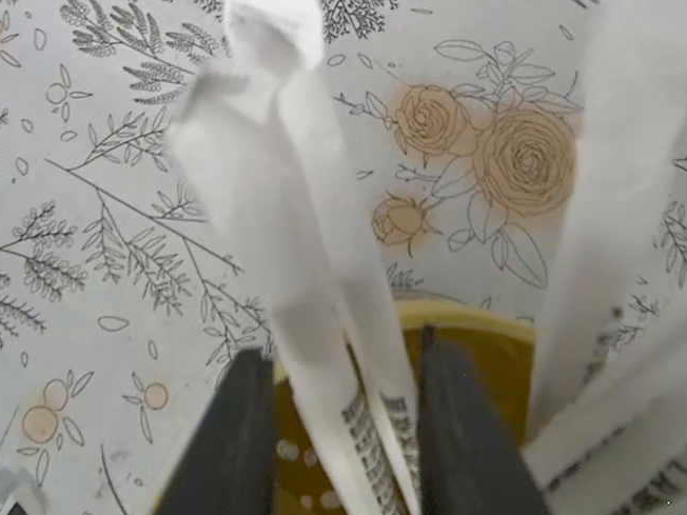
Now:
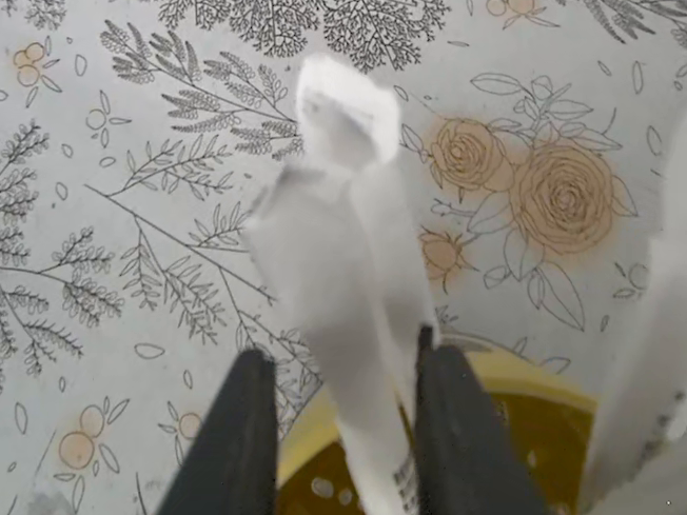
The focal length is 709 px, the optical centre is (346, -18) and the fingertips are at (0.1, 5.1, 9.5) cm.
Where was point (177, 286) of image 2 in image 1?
[141, 258]
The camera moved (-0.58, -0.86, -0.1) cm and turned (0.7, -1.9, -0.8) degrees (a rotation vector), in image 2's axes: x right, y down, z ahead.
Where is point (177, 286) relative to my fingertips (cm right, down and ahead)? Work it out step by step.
Same point in image 1: (141, 258)
Lens distortion: small, but non-square pixels can throw off triangulation
Depth ≈ 27.7 cm
Right of the camera ≈ -6.6 cm
Down from the camera ≈ 11.1 cm
Offset = (right, down, depth) − fingertips = (-6.6, 11.1, 27.7) − (0.1, 5.1, 9.5) = (-6.7, 6.0, 18.2) cm
Between the fingers? no
